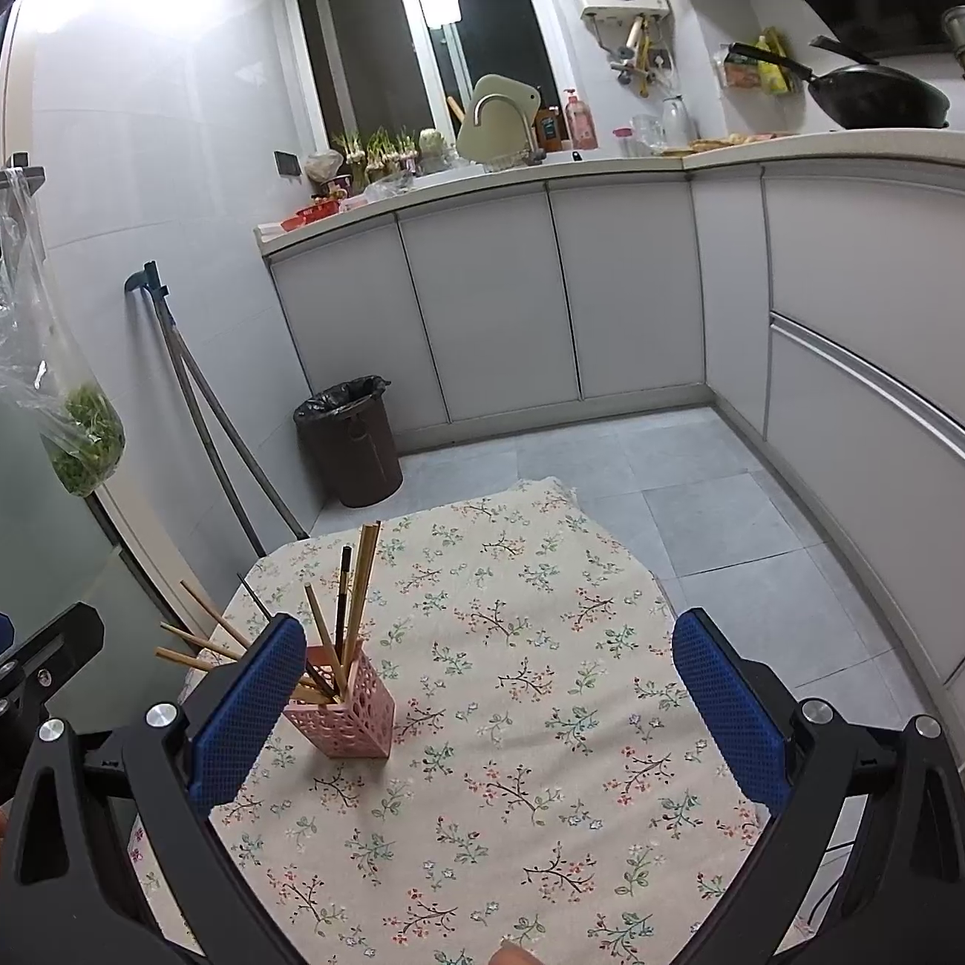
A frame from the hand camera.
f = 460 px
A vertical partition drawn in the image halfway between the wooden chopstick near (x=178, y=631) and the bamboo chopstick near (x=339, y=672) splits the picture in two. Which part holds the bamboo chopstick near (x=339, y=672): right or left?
Right

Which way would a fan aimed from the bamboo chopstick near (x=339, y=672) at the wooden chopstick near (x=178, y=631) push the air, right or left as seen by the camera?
Left

